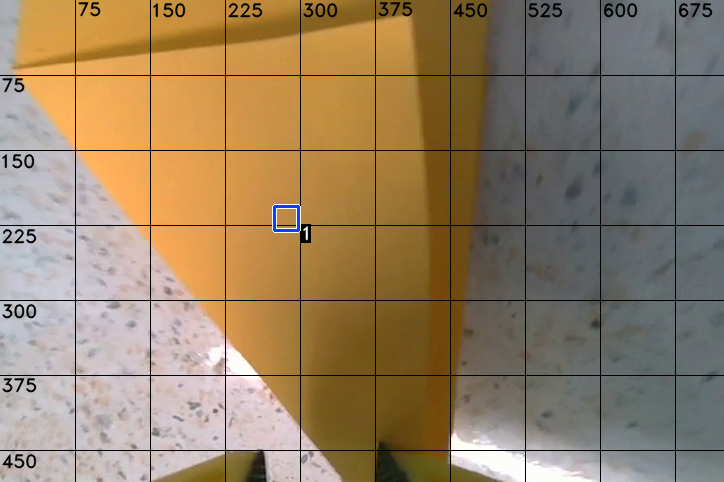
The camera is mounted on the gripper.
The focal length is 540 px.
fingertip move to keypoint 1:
Left: 1 cm, up: 3 cm, forward: 5 cm
